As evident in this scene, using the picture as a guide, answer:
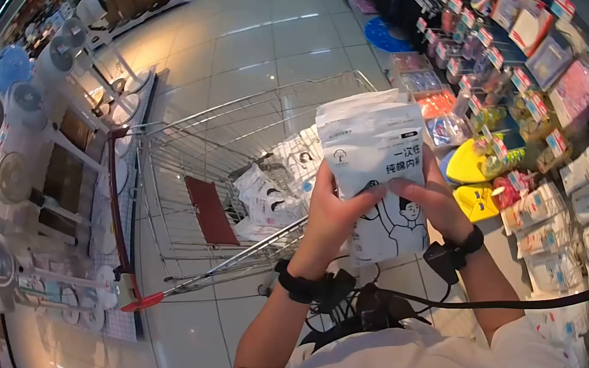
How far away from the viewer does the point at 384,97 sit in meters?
0.32

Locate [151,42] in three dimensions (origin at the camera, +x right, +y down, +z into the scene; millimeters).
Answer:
(-1703, -1551, 2354)

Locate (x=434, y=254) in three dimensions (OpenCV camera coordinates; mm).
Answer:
(179, 95, 299)

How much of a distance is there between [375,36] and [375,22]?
20.4cm

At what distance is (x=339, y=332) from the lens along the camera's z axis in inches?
17.39

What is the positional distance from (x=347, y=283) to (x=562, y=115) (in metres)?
0.86

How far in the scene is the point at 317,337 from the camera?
0.46 m

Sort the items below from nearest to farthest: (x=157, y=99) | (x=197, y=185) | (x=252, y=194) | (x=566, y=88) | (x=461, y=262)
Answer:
1. (x=461, y=262)
2. (x=566, y=88)
3. (x=197, y=185)
4. (x=252, y=194)
5. (x=157, y=99)

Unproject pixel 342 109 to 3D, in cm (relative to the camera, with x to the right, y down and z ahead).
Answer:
(6.1, -9.6, 32.7)

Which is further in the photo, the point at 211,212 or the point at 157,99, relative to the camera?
the point at 157,99

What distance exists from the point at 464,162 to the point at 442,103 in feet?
1.55

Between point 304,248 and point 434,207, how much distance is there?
168mm

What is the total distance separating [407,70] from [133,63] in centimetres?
281.8

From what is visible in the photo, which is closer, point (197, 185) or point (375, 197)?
point (375, 197)

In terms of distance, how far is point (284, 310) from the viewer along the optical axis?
1.067 ft

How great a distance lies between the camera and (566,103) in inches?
17.90

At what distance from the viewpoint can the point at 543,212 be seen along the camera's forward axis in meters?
0.64

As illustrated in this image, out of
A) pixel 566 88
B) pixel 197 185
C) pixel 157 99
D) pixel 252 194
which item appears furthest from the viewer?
pixel 157 99

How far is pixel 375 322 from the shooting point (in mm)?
422

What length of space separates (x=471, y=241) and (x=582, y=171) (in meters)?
0.67

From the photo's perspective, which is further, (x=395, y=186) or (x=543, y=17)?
(x=543, y=17)

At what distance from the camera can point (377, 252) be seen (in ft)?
1.09

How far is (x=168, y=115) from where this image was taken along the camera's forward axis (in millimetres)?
1886
